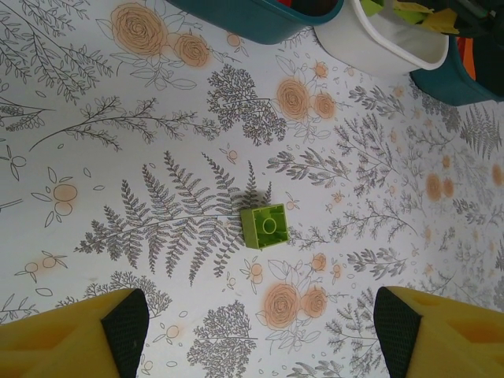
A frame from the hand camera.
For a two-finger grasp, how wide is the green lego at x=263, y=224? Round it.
4 centimeters.
